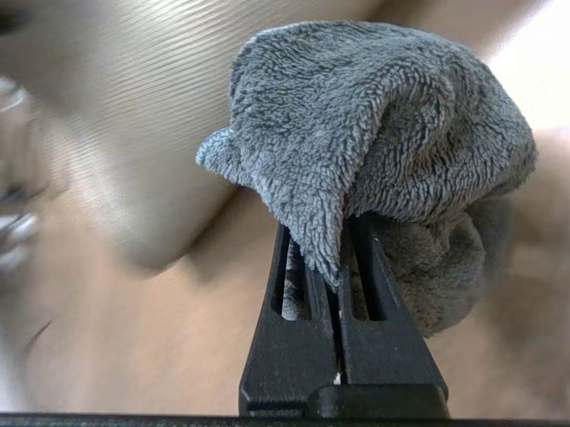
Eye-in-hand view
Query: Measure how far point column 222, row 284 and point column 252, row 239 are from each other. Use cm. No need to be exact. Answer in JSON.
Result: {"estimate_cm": 7}
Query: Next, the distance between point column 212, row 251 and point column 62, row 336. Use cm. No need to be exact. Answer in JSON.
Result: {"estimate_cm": 63}
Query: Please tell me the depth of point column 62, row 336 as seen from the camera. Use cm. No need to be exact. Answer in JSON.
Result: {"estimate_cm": 85}
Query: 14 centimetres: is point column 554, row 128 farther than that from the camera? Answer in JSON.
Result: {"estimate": true}
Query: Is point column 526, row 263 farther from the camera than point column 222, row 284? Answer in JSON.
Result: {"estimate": false}
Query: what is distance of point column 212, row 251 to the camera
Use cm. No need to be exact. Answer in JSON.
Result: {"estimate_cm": 43}
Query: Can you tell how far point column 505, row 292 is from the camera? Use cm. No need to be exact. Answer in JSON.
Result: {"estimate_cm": 24}
